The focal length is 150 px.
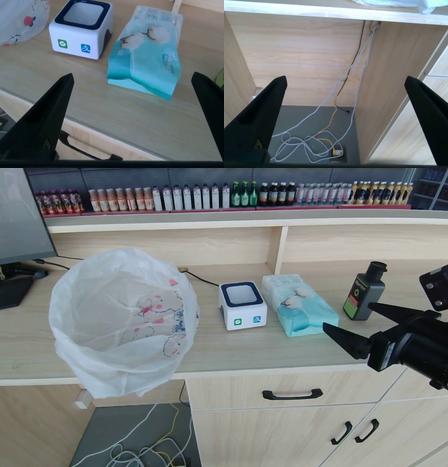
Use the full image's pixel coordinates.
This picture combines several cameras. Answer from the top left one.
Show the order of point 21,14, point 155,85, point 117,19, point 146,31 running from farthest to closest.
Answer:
point 117,19 > point 21,14 > point 146,31 > point 155,85

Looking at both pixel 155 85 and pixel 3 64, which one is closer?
pixel 155 85

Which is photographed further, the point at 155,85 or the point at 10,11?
the point at 10,11

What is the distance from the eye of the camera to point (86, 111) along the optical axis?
0.785 feet

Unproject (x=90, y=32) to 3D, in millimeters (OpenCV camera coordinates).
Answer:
(-37, -89, 269)

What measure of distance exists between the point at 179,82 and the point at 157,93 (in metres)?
0.08

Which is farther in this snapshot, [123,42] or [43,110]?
[123,42]

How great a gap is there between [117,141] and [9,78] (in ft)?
0.73

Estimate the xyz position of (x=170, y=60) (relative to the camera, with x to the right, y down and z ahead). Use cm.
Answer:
(8.8, -3.4, 22.3)

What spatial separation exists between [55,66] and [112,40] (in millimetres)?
137

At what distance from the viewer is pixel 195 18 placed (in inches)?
16.57

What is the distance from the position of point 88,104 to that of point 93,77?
56 mm

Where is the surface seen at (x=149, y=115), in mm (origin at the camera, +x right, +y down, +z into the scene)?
(59, 49, 231)

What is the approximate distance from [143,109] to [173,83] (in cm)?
6.2

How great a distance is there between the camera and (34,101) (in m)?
0.25

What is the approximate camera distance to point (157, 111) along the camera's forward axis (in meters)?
0.23

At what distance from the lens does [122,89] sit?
0.26 meters

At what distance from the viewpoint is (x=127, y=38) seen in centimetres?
25.5

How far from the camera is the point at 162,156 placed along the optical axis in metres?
0.20

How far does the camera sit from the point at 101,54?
31.9 centimetres

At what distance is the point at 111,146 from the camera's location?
24.3 centimetres

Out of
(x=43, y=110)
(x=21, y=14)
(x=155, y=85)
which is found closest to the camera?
(x=43, y=110)

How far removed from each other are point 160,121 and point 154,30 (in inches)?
6.04
